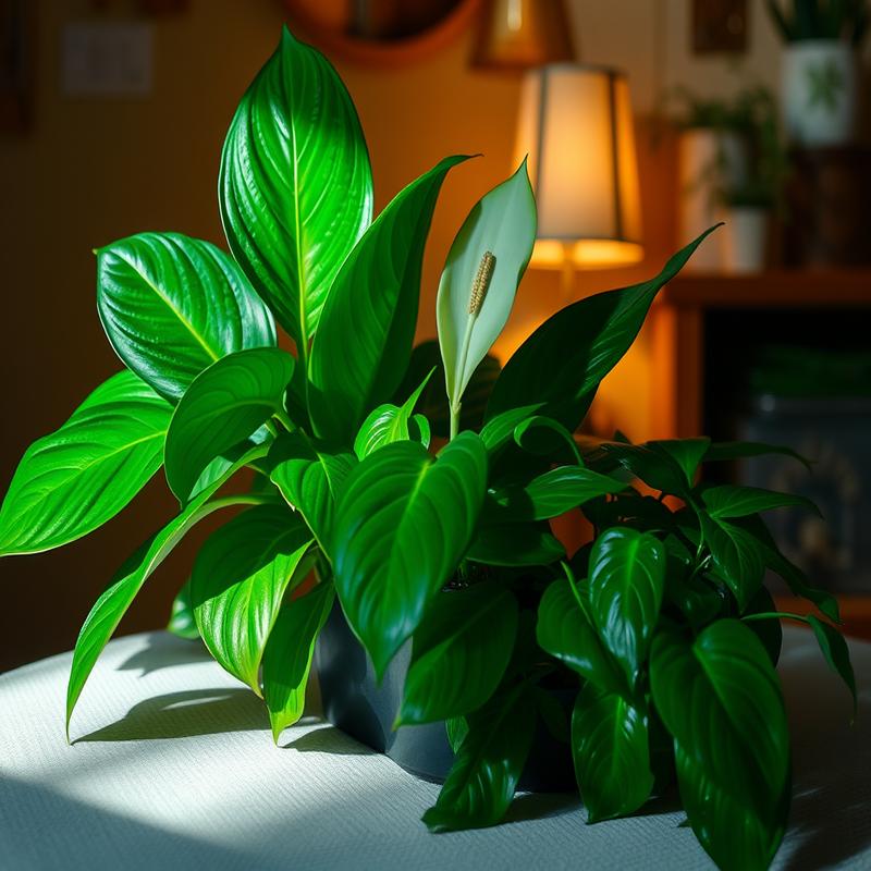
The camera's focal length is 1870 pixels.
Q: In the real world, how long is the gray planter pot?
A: 0.18 m
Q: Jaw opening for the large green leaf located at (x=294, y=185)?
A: 0.10 m
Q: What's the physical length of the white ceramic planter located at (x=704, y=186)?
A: 0.19 m
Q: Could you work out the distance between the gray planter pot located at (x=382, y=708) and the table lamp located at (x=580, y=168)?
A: 1.20 m
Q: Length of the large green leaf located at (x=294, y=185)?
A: 0.21 m
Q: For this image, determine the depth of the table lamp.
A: 2.24 m
